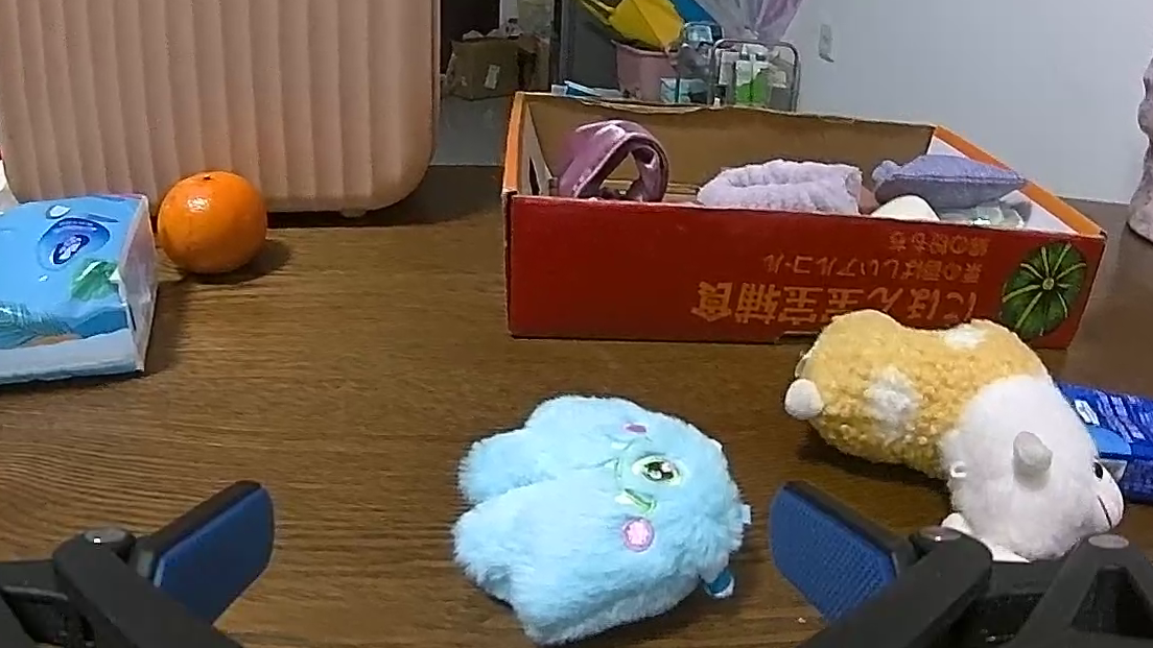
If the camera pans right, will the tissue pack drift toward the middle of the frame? no
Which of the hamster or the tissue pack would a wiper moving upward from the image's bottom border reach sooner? the hamster
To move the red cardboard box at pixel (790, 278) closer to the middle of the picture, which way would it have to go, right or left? left
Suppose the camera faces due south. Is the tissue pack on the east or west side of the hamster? east
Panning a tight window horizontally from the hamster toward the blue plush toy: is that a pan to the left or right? left
